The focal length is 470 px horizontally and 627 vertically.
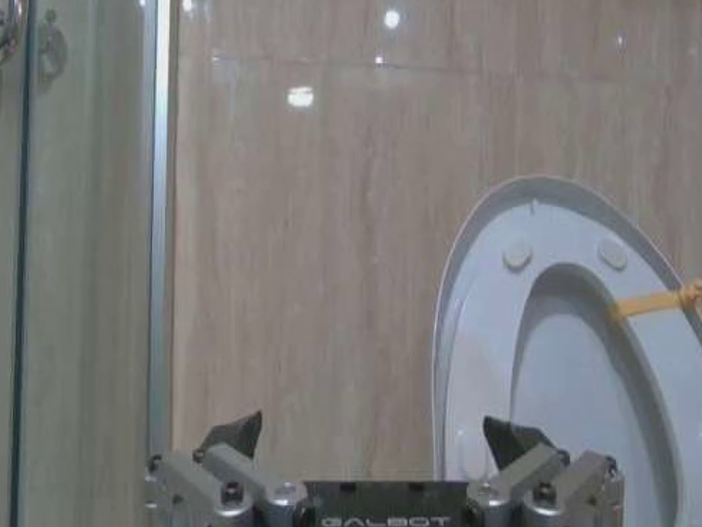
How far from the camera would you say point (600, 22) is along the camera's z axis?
3.056 ft

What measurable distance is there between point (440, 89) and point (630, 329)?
48.2 centimetres

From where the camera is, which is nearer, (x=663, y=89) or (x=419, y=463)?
(x=419, y=463)

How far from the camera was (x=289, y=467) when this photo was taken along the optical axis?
0.766m

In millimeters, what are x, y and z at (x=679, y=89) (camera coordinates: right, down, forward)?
(642, -255, 918)

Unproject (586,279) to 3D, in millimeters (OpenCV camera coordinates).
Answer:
(302, 16, 602)

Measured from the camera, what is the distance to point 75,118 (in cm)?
54.5

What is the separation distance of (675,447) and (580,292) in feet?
0.556

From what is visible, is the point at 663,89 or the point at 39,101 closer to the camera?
the point at 39,101

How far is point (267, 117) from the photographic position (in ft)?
2.819

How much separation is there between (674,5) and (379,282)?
28.98 inches

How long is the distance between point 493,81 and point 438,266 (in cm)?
29.6

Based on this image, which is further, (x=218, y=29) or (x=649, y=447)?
(x=218, y=29)

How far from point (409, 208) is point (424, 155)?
3.26 inches

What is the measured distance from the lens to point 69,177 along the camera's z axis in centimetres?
53.3

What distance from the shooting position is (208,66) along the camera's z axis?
864 mm

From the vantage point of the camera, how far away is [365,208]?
849 mm

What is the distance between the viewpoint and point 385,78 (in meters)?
0.893

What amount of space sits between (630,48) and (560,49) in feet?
0.470

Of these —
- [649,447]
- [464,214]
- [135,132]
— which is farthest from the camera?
[464,214]

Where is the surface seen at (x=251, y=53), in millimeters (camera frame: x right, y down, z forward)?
(-187, -290, 877)

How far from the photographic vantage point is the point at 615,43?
0.927m

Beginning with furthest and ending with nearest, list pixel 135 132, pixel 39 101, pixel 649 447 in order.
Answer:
pixel 135 132, pixel 649 447, pixel 39 101
